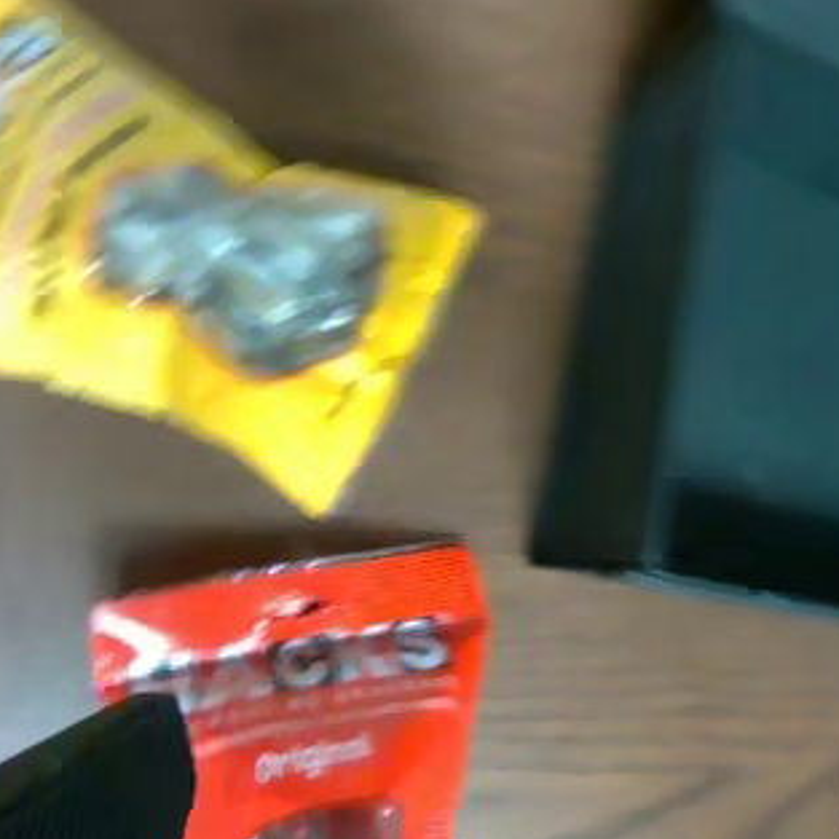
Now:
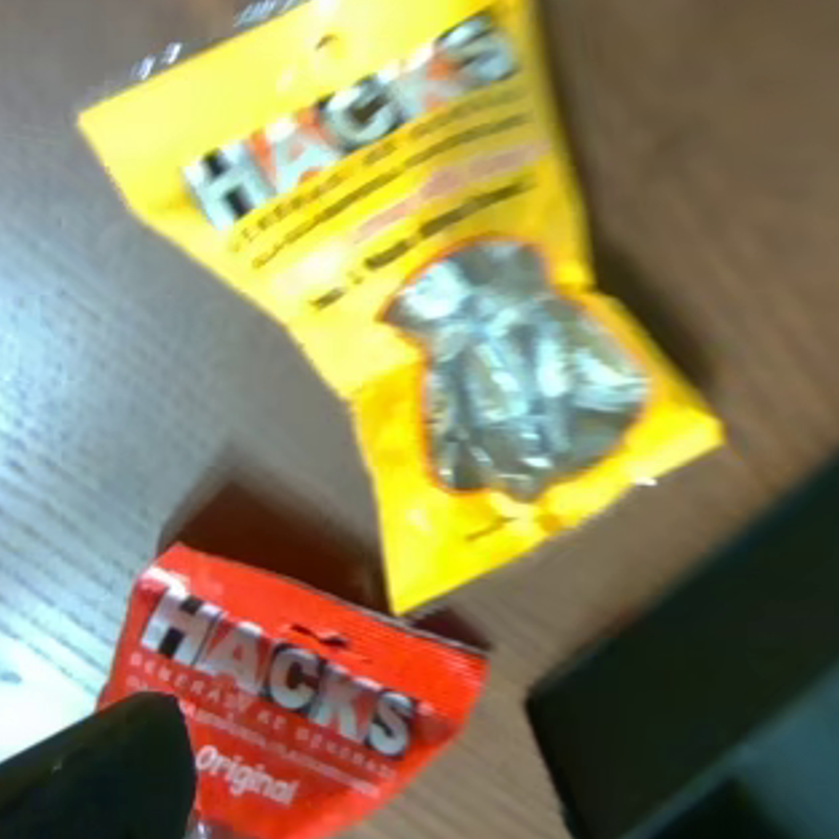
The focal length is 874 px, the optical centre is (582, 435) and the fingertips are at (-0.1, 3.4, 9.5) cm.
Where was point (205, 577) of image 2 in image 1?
[152, 630]
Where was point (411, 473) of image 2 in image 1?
[241, 400]
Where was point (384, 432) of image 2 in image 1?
[193, 389]
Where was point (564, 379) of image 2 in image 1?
[307, 248]
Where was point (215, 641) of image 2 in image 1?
[207, 682]
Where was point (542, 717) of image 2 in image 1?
[550, 552]
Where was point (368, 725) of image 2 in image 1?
[398, 656]
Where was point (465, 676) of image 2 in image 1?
[453, 566]
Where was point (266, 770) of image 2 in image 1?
[329, 741]
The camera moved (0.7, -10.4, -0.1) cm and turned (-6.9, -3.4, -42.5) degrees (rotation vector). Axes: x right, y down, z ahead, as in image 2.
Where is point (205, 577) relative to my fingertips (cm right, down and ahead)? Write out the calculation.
Match in image 1: (152, 630)
Lens distortion: small
Without the rotation = (152, 630) rotated by (6.9, 3.4, 42.5) degrees = (228, 215)
Parallax in y = 215 - 577 = -362 px
Pixels from centre = 215 - 435 = -220 px
Depth = (focal length · move down - pixels from centre · move ahead) / parallax = (874 · (-10.4) - (-220) · (-0.1)) / (-362) = (-9089.6 - 22) / (-362) = -9111.6 / (-362) = 25.2 cm
Right of the camera = (x - centre x) · depth / focal length = (205 - 582) · 25.2 / 874 = -10.9 cm
Down from the camera = (y - centre y) · depth / focal length = (577 - 435) · 25.2 / 874 = 4.1 cm
From the fingertips = (right, down, depth) - fingertips = (-10.9, 4.1, 25.2) - (-0.1, 3.4, 9.5) = (-10.8, 0.7, 15.7) cm
Would closing now pinch that exact spot? no
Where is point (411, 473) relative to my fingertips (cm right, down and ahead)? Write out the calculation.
Match in image 1: (241, 400)
Lens distortion: small
Without the rotation = (241, 400) rotated by (6.9, 3.4, 42.5) degrees = (437, 98)
Parallax in y = 98 - 473 = -375 px
Pixels from centre = 98 - 435 = -337 px
Depth = (focal length · move down - pixels from centre · move ahead) / parallax = (874 · (-10.4) - (-337) · (-0.1)) / (-375) = (-9089.6 - 33.7) / (-375) = -9123.3 / (-375) = 24.3 cm
Right of the camera = (x - centre x) · depth / focal length = (411 - 582) · 24.3 / 874 = -4.8 cm
Down from the camera = (y - centre y) · depth / focal length = (473 - 435) · 24.3 / 874 = 1.1 cm
From the fingertips = (right, down, depth) - fingertips = (-4.8, 1.1, 24.3) - (-0.1, 3.4, 9.5) = (-4.7, -2.3, 14.8) cm
Would closing now pinch that exact spot? no
